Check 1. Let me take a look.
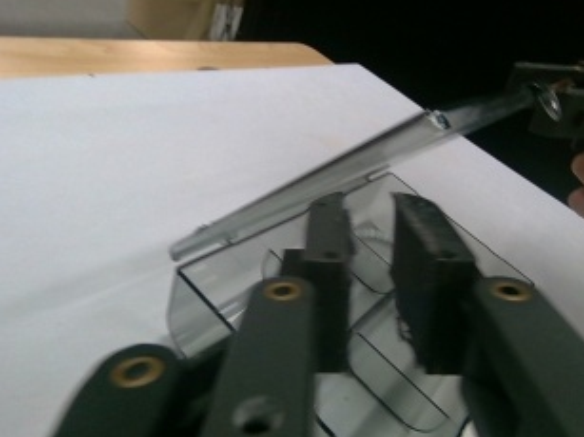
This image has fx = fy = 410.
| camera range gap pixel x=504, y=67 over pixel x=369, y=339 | 67 centimetres. |
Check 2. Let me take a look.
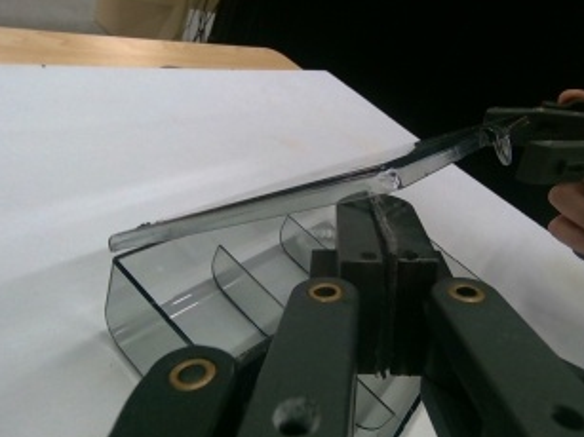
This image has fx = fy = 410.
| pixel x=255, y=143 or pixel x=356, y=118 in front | Pixel x=255, y=143. |
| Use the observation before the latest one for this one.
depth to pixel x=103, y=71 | 39 centimetres. |
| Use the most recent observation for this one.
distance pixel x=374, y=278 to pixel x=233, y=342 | 15 centimetres. |
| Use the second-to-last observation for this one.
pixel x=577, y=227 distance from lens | 45 centimetres. |
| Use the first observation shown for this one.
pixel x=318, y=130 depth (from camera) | 40 centimetres. |
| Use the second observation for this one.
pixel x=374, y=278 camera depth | 8 centimetres. |
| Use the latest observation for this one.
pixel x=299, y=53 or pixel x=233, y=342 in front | Pixel x=233, y=342. |
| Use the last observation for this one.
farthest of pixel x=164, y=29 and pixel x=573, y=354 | Pixel x=164, y=29. |
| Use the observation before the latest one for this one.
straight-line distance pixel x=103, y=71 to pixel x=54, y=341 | 29 centimetres. |
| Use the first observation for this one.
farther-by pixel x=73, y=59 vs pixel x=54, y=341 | 21 centimetres. |
